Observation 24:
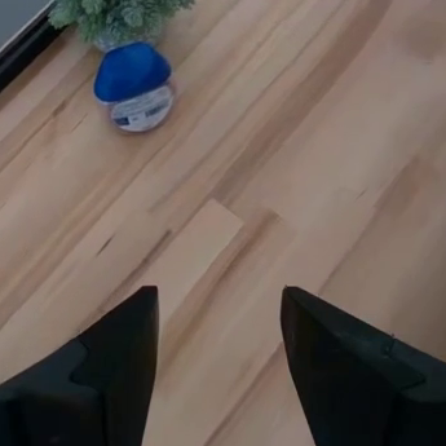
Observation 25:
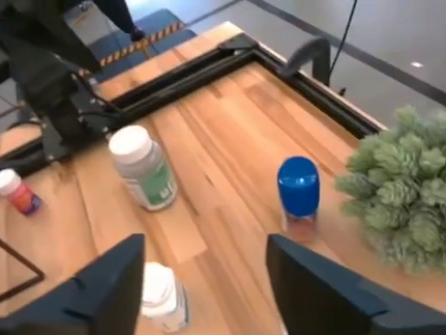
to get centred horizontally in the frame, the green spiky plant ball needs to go left.
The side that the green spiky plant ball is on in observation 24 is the left.
